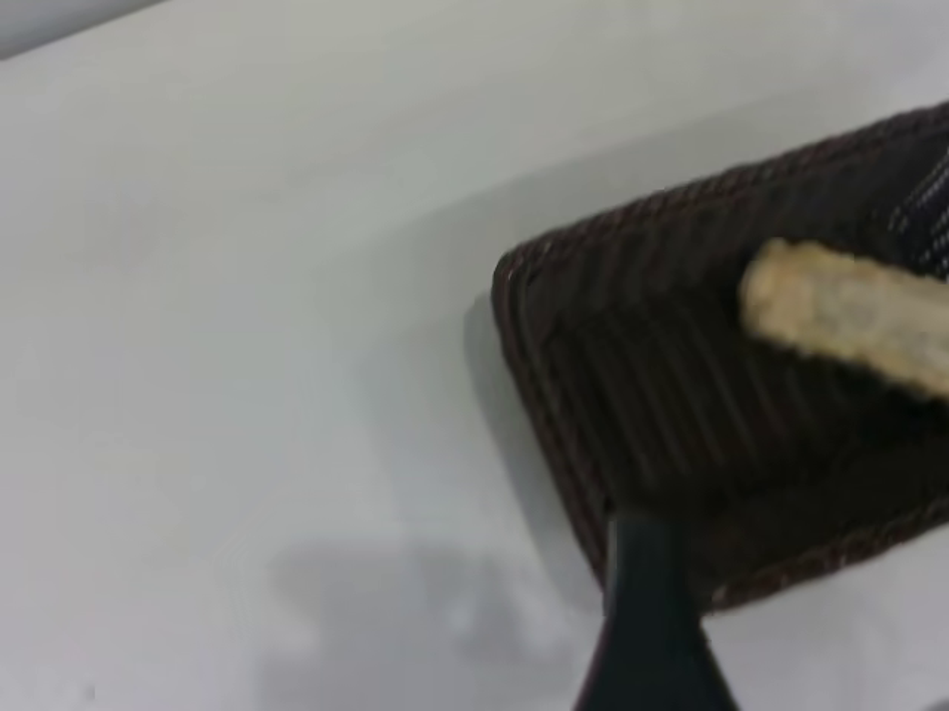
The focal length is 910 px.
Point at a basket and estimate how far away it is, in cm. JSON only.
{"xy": [593, 371], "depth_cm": 52.6}
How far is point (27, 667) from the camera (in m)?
0.481
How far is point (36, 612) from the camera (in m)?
0.487
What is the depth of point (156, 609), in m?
0.492
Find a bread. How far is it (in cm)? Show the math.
Position in the image: (853, 311)
Opposite edges: (838, 360), (873, 261)
Size in the image = sqrt((873 - 838)^2 + (360 - 261)^2) = 105 px
True size: about 5.8 cm
Distance = focal length * true size / size in the image = 910 * 5.8 / 105 = 50.3 cm
